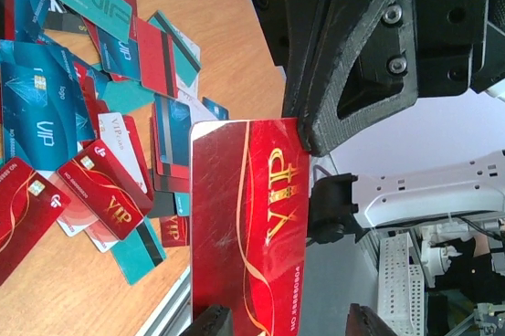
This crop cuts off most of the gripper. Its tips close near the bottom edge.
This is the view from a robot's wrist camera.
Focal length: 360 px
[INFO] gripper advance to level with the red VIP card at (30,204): 17.4 cm.
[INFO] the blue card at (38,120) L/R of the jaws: Left.
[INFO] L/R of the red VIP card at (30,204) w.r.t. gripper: Left.
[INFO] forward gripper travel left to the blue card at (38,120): 21.6 cm.
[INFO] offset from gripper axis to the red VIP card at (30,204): Left 20.5 cm, down 5.4 cm.
